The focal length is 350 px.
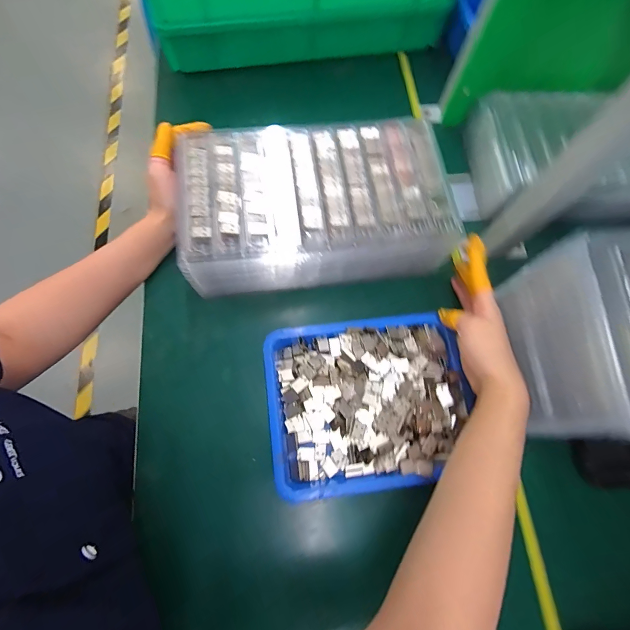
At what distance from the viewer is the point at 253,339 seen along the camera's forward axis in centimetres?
40.5

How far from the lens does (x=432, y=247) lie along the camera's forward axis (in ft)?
1.226

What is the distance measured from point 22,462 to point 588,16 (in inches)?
29.53

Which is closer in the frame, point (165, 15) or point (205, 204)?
point (205, 204)

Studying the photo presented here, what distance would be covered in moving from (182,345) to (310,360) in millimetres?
149

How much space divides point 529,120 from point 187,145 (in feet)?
1.468

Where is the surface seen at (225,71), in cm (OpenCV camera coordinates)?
(-14.0, -38.2, 54.4)

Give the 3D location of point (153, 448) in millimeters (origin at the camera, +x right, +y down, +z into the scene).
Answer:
(-168, 140, 362)

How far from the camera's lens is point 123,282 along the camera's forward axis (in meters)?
0.404

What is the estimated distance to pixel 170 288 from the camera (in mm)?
419

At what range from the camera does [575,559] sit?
42.8 cm

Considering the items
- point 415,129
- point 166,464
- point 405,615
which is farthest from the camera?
point 415,129

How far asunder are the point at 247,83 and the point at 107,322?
3.075ft

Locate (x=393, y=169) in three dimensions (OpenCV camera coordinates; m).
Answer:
(0.089, -0.164, 0.390)

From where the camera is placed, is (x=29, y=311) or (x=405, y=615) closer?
(x=405, y=615)

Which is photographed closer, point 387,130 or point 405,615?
point 405,615

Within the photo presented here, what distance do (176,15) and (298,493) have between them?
0.594m

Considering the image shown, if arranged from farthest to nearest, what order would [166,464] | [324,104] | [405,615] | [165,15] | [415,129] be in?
[324,104] → [165,15] → [415,129] → [166,464] → [405,615]

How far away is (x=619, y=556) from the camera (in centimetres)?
41.5

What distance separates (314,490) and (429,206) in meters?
0.318

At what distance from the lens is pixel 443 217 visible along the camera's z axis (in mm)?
374

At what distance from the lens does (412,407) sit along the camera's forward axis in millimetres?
357

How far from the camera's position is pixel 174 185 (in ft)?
1.277
